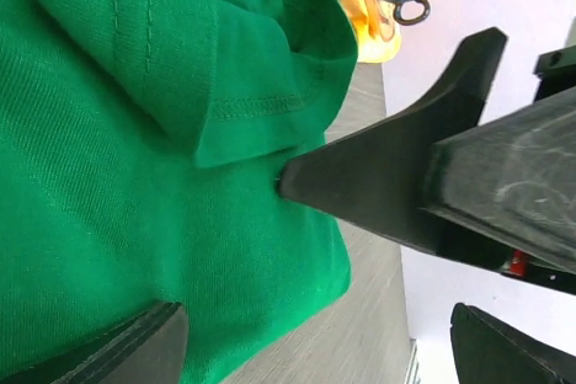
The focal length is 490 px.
How far apart sideways are the gripper tips and the green cloth at column 126, row 101, and in what direction, in inches? -> The left/right displacement of the green cloth at column 126, row 101 relative to the tool tip is 1.9 inches left.
From where this photo was taken, how far away is the green cloth at column 126, row 101, in inches? -> The image puts the green cloth at column 126, row 101 at a depth of 4.9 inches.
